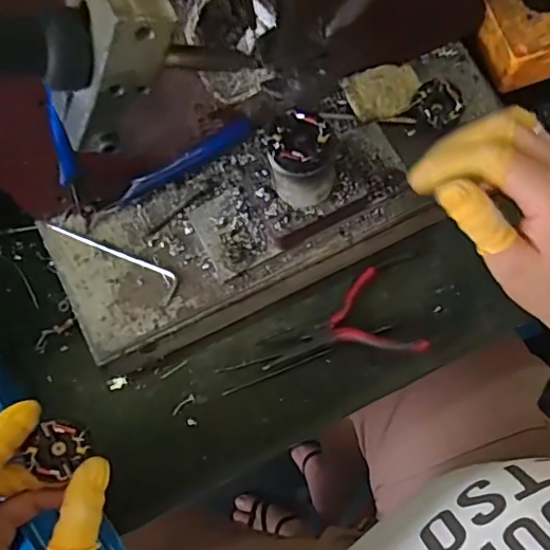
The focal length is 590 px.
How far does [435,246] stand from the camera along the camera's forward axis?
0.402 meters

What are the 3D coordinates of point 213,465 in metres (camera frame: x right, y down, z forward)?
(-0.039, 0.123, 0.373)

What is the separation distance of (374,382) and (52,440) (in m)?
0.197

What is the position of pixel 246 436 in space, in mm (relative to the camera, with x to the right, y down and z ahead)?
(-18, 105, 376)

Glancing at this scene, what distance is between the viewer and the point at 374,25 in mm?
435

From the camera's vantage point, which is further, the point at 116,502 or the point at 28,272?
the point at 28,272

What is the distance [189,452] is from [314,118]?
0.723 feet

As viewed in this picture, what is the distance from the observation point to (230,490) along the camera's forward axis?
2.969 feet

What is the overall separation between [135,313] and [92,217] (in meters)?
0.067

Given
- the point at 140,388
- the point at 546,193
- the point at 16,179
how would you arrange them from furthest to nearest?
the point at 140,388 > the point at 16,179 > the point at 546,193

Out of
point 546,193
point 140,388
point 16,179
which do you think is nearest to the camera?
point 546,193

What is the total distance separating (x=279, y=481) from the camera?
2.952 feet

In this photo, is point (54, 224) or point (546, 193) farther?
point (54, 224)

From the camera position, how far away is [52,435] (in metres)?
0.289

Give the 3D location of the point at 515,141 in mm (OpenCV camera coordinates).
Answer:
(124, -68, 301)

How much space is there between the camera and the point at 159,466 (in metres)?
0.379

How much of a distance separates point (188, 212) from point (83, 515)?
0.181 m

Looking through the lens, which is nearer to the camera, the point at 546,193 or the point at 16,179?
the point at 546,193

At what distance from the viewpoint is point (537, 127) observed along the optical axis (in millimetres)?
317

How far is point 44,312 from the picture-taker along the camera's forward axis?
1.357 ft

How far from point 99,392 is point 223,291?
0.116 m

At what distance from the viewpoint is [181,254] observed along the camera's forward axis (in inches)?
14.34

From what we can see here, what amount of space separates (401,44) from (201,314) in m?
0.247
